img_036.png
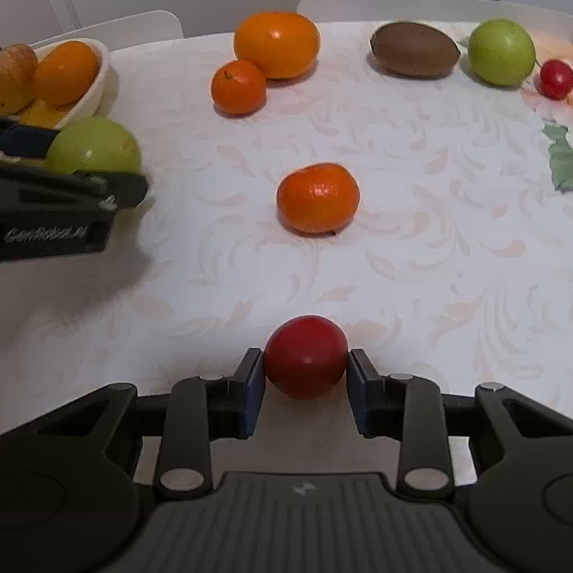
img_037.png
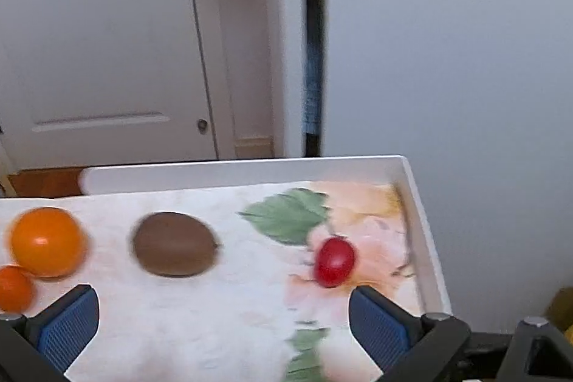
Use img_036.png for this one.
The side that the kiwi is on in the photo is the right.
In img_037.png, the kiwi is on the left.
